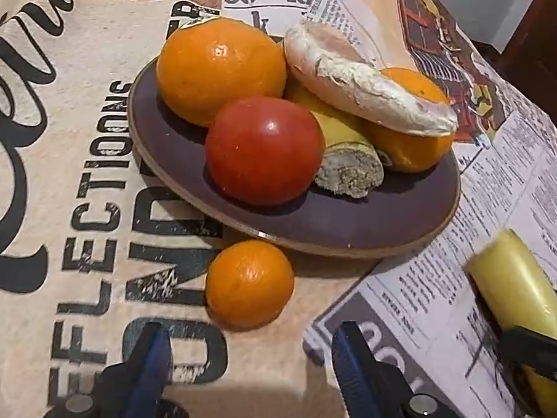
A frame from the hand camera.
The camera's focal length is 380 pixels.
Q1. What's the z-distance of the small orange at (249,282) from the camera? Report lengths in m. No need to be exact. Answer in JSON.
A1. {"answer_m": 0.13}

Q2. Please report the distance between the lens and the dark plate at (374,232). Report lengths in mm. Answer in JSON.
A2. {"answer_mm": 168}

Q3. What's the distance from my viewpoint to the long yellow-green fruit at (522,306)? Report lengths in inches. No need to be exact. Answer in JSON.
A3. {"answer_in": 6}

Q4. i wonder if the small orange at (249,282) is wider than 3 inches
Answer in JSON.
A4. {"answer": false}

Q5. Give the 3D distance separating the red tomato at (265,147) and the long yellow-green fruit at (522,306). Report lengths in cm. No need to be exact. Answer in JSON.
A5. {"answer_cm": 15}

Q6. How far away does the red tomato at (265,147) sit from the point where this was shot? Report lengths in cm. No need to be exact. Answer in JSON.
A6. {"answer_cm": 14}

